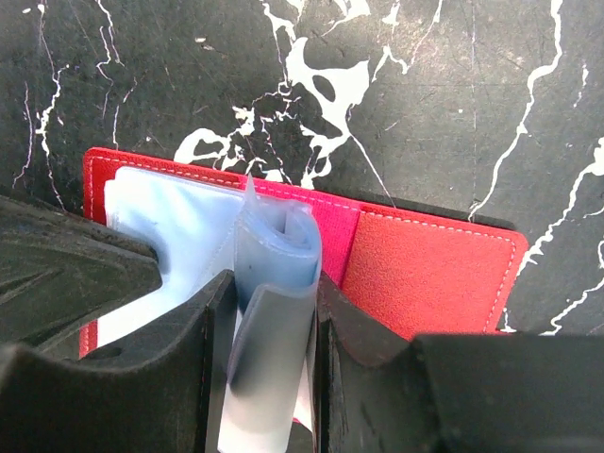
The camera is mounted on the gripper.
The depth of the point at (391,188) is fourteen centimetres.
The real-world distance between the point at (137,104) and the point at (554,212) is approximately fifteen centimetres.
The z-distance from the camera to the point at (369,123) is fourteen centimetres.
